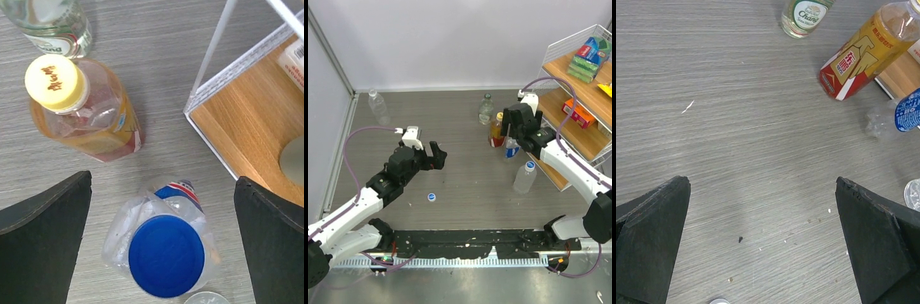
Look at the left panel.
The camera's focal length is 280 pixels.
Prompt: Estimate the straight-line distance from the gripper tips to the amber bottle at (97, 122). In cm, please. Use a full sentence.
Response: The gap from the gripper tips to the amber bottle at (97, 122) is around 6.8 cm.

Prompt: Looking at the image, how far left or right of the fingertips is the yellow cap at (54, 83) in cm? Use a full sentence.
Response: For the fingers to line up with the yellow cap at (54, 83), the hand should shift 5.9 cm left.

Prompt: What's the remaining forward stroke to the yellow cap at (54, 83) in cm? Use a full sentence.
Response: To be level with the yellow cap at (54, 83), the gripper must still advance 4.2 cm.

